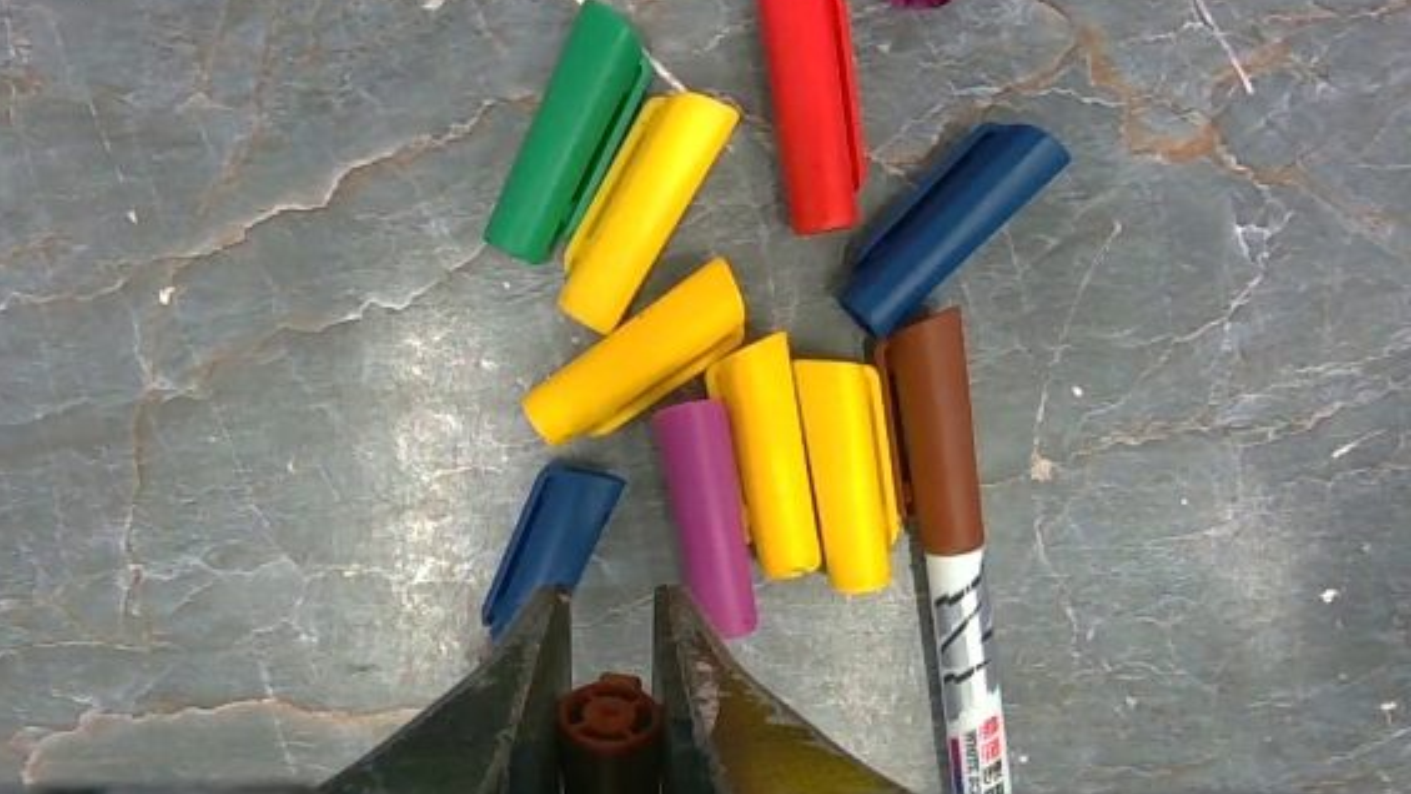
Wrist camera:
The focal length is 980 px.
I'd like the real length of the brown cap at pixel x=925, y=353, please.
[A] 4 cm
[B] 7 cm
A
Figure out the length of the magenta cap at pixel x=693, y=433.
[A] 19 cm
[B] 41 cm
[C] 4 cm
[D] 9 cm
C
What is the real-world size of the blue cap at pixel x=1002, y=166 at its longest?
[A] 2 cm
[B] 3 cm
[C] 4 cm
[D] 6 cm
C
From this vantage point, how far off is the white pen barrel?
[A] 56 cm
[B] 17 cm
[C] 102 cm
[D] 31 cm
B
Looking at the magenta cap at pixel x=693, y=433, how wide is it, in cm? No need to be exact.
1 cm
